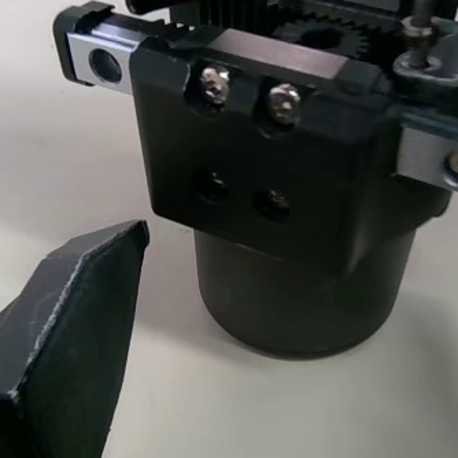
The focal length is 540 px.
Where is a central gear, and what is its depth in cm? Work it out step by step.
Pixel: (336, 37)
Endpoints: (284, 24), (369, 46)
Size in the image = sqrt((369 - 284)**2 + (46 - 24)**2) = 88 px
True size ~ 1.6 cm
Depth = focal length * true size / size in the image = 540 * 1.6 / 88 = 9.8 cm
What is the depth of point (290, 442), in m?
0.10
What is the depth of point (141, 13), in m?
0.09
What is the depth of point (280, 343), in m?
0.11
